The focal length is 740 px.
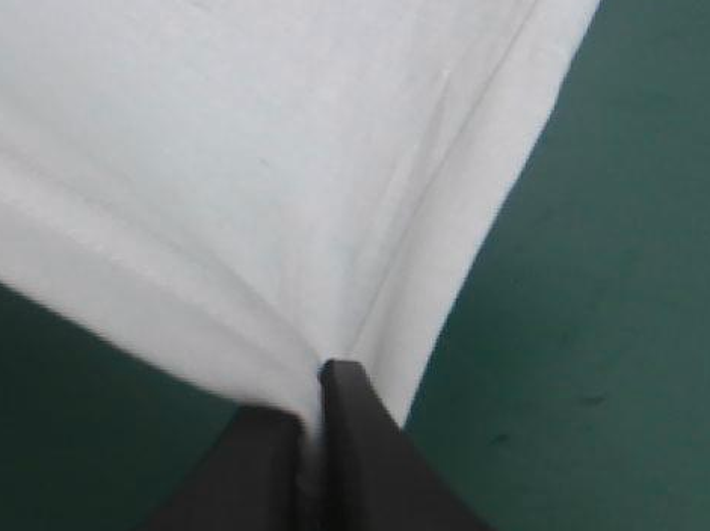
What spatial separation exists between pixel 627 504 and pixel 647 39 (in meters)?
0.151

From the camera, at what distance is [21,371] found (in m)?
0.270

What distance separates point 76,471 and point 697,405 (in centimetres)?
21.3

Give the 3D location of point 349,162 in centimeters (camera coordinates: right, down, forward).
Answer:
(-0.2, -3.5, 25.4)

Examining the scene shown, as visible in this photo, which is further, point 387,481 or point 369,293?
point 369,293

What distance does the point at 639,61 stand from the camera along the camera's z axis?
0.814ft

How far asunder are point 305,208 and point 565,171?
87 millimetres

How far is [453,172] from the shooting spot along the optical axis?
0.251 metres

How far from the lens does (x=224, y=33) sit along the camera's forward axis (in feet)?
0.842

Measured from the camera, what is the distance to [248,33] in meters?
0.256

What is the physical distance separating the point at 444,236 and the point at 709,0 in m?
0.113

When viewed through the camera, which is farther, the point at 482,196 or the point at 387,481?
the point at 482,196

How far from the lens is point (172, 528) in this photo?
0.073m

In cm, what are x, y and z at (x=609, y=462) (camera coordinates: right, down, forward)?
(8.2, 6.4, 25.5)

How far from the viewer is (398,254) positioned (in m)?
0.251

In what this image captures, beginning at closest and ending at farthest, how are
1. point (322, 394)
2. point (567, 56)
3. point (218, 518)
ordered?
point (218, 518) → point (322, 394) → point (567, 56)

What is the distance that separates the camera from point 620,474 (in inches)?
10.05

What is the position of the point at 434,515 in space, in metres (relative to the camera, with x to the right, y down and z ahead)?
(0.008, 0.025, 0.079)

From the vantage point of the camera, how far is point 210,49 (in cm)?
25.7

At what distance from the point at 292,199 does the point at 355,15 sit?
2.66 inches

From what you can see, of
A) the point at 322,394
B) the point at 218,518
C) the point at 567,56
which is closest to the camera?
the point at 218,518

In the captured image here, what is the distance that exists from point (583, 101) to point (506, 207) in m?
0.042
